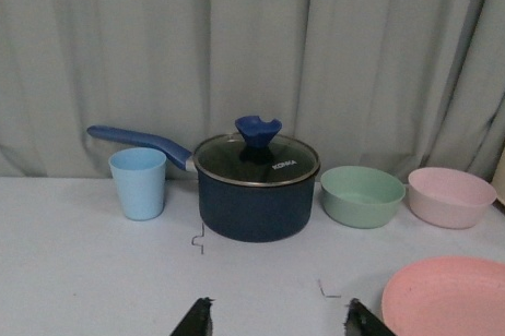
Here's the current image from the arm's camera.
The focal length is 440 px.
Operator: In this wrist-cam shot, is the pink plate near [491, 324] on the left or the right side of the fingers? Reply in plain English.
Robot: right
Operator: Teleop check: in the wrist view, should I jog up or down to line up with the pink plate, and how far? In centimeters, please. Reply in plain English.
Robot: Just 25.2 centimeters down.
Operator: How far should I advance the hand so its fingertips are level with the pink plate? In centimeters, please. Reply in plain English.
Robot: Approximately 24.5 centimeters.
